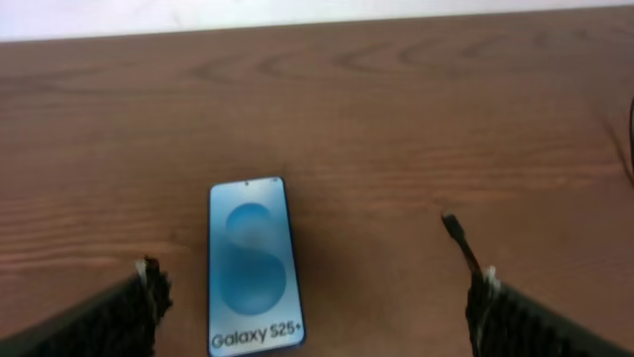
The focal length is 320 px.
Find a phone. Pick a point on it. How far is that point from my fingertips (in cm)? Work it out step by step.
Where the fingertips would meet: at (316, 292), depth: about 9.5 cm
Phone: at (256, 315), depth: about 25.4 cm
Ahead = object depth - fingertip depth = 25.4 - 9.5 = 15.9 cm
Right of the fingertips: about -4.9 cm
Down from the fingertips: about 7.5 cm
Straight-line distance = sqrt(ahead^2 + right^2 + down^2) = sqrt(15.9^2 + (-4.9)^2 + 7.5^2) = 18.3 cm
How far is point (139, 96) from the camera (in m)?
0.395
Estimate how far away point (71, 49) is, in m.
0.440
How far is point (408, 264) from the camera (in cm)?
29.5
